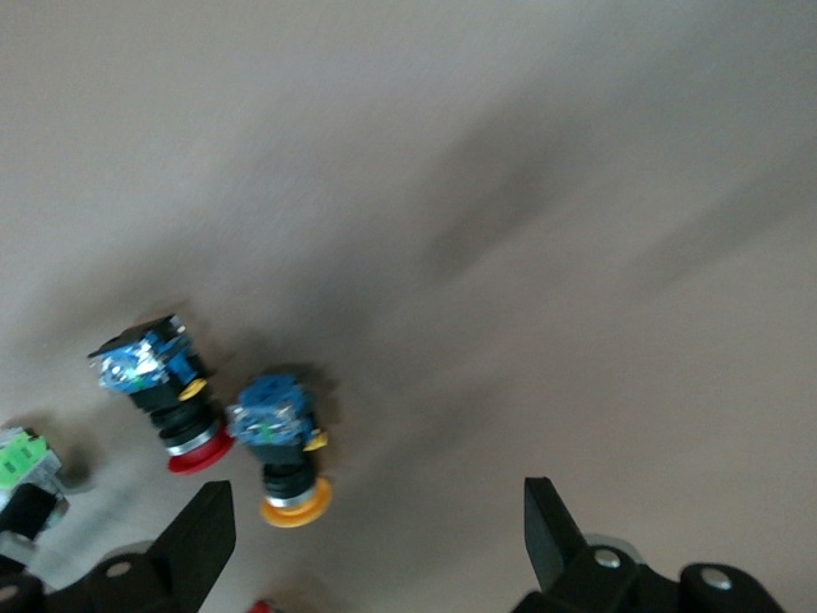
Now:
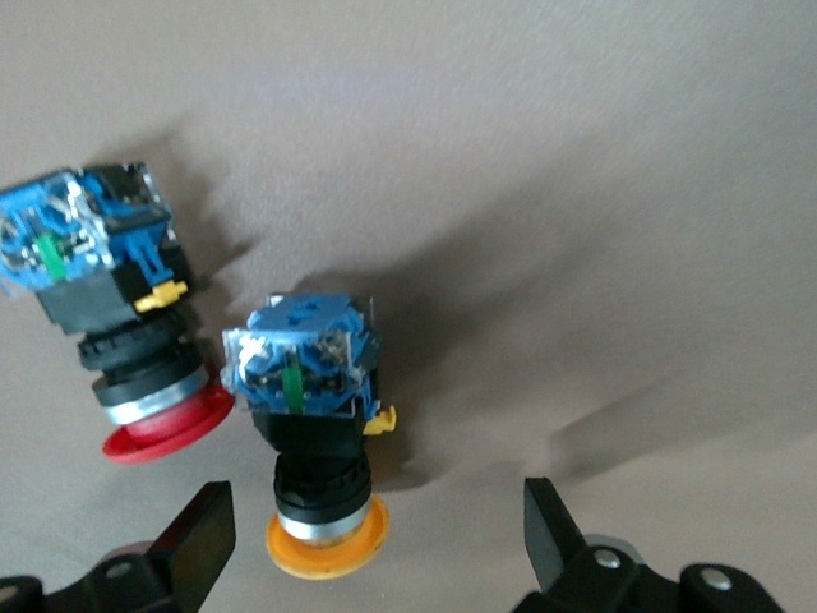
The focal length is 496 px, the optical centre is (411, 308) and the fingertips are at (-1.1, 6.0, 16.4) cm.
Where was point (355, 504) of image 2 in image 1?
[306, 486]
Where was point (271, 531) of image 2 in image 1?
[261, 504]
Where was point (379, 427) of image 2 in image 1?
[316, 445]
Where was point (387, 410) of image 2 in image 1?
[321, 435]
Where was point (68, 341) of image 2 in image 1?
[146, 415]
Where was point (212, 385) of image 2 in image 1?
[223, 429]
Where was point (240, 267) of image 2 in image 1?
[232, 363]
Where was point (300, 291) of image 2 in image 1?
[267, 373]
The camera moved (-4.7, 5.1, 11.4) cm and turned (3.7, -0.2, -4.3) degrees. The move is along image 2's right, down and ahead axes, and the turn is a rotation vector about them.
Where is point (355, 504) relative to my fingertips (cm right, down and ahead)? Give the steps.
Match in image 1: (306, 486)
Lens distortion: small
Without the rotation = (306, 486) rotated by (-3.7, 0.2, 4.3) degrees = (291, 514)
Parallax in x = 291 - 355 = -64 px
Pixels from centre = 291 - 411 = -120 px
Depth = (focal length · move right - pixels from centre · move ahead) / parallax = (496 · (-4.7) - (-120) · 11.4) / (-64) = (-2331.2 - (-1368)) / (-64) = -963.2 / (-64) = 15.1 cm
Right of the camera = (x - centre x) · depth / focal length = (355 - 411) · 15.1 / 496 = -1.7 cm
Down from the camera = (y - centre y) · depth / focal length = (504 - 308) · 15.1 / 496 = 6.0 cm
From the fingertips = (right, down, depth) - fingertips = (-1.7, 6.0, 15.1) - (-1.1, 6.0, 16.4) = (-0.6, 0.0, -1.3) cm
Would the fingertips close on that exact spot? yes
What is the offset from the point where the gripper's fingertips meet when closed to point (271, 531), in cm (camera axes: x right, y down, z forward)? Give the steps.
Match in image 1: (261, 504)
Lens distortion: small, but the shift is too small to rely on once the turn is undone
Depth ≈ 15.0 cm
Right of the camera = (x - centre x) · depth / focal length = (271 - 411) · 15.0 / 496 = -4.2 cm
Down from the camera = (y - centre y) · depth / focal length = (531 - 308) · 15.0 / 496 = 6.7 cm
From the fingertips = (right, down, depth) - fingertips = (-4.2, 6.7, 15.0) - (-1.1, 6.0, 16.4) = (-3.1, 0.7, -1.4) cm
Would the fingertips close on that exact spot? maybe
